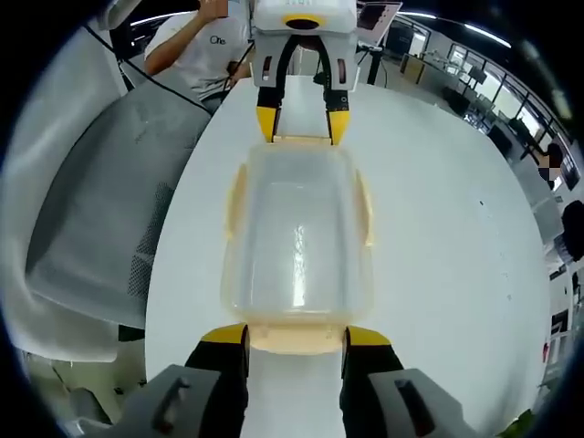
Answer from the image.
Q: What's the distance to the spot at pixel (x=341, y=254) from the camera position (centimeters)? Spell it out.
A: twenty centimetres
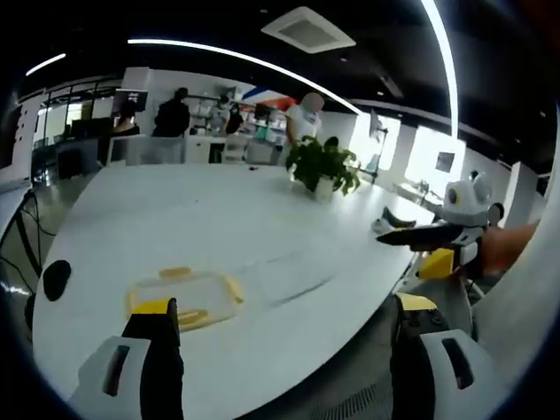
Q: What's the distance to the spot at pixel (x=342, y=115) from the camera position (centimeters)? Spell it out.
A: five hundred fifty-eight centimetres
